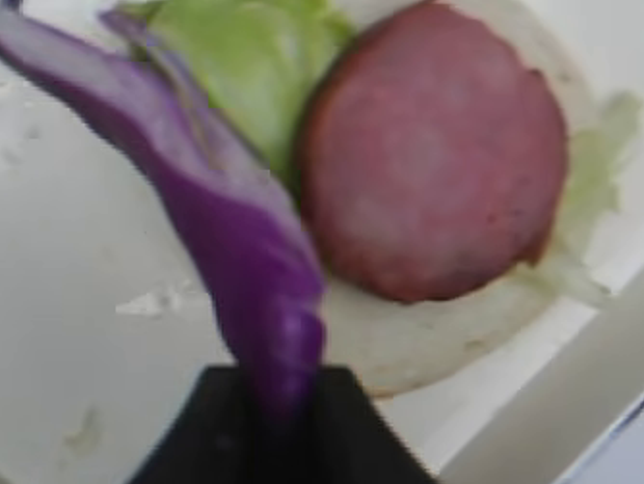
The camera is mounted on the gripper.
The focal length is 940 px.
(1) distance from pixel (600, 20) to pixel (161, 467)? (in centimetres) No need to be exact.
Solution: 17 centimetres
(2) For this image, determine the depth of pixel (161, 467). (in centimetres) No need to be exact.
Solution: 9 centimetres
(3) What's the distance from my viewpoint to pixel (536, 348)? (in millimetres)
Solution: 237 millimetres
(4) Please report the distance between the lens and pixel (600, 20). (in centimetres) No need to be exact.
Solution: 22 centimetres
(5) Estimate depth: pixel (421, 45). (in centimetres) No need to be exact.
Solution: 19 centimetres
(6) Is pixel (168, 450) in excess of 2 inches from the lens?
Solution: yes
